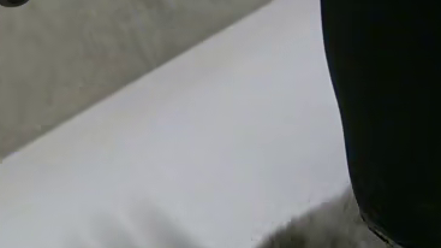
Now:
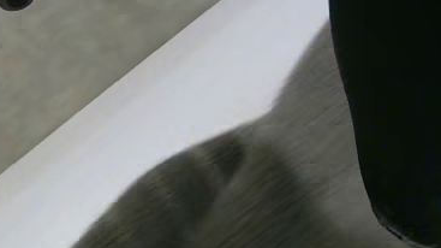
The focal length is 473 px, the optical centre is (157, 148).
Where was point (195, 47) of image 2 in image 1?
[224, 59]
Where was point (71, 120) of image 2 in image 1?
[75, 119]
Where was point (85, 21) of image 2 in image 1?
[106, 12]
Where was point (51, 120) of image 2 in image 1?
[52, 115]
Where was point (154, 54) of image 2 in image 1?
[173, 60]
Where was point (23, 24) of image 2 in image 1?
[36, 8]
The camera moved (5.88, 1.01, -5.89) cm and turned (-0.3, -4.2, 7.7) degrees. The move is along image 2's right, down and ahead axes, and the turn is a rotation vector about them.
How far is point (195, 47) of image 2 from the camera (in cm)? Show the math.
In image 1: (224, 59)
Lens distortion: small
Corrected for the turn = (224, 59) rotated by (0.3, 4.2, -7.7) degrees = (247, 45)
Shift in x = 247 − 195 = 52 px
Pixels from centre = 247 − 157 = 90 px
Depth = (focal length × move right − pixels from centre × move ahead) / shift = (473 × 5.88 − 90 × (-5.89)) / 52 = (2781.24 − (-530.1)) / 52 = 3311.34 / 52 = 63.7 cm
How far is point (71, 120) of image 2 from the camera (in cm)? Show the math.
In image 1: (75, 119)
Lens distortion: small
Corrected for the turn = (75, 119) rotated by (0.3, 4.2, -7.7) degrees = (107, 126)
Shift in x = 107 − 71 = 36 px
Pixels from centre = 107 − 157 = -50 px
Depth = (focal length × move right − pixels from centre × move ahead) / shift = (473 × 5.88 − (-50) × (-5.89)) / 36 = (2781.24 − 294.5) / 36 = 2486.74 / 36 = 69.1 cm
